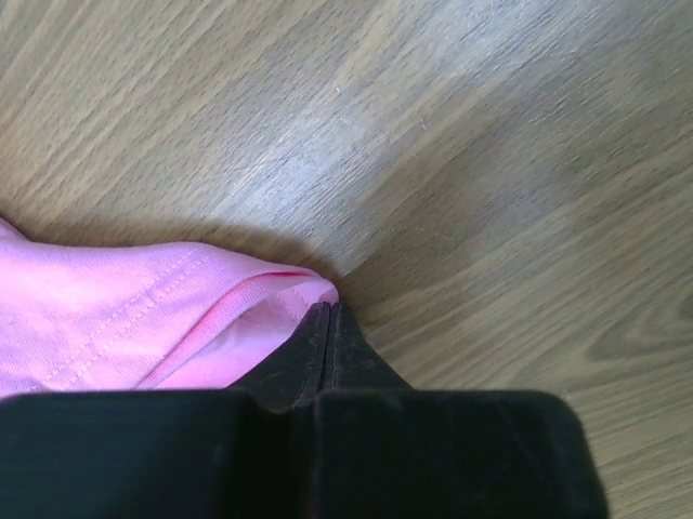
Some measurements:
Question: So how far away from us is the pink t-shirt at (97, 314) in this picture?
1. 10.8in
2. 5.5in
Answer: 2.

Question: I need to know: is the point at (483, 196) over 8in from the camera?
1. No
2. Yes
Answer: 1.

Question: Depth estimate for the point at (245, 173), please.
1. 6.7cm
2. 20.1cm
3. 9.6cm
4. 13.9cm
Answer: 4.

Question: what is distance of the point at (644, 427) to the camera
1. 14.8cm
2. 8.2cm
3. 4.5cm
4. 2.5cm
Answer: 1.

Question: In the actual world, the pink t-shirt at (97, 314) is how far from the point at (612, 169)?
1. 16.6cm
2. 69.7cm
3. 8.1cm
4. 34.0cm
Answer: 1.

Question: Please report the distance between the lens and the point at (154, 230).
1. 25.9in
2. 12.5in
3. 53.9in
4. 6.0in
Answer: 4.

